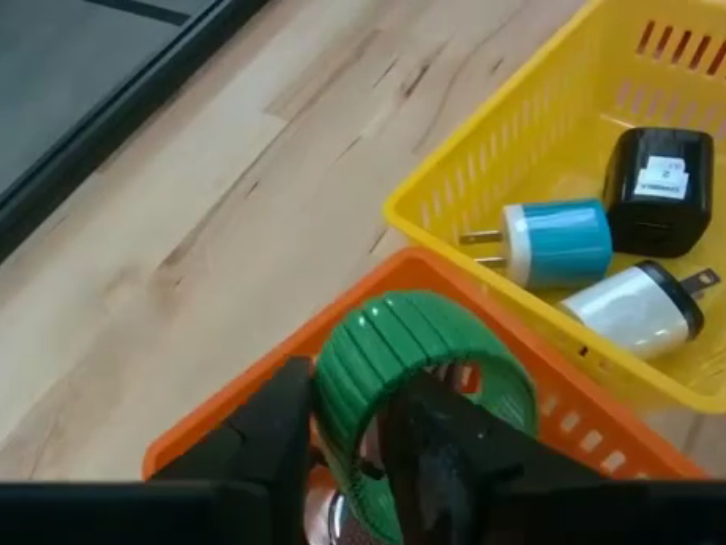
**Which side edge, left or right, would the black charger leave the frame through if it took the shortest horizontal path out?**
right

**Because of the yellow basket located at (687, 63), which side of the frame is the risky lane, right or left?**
right

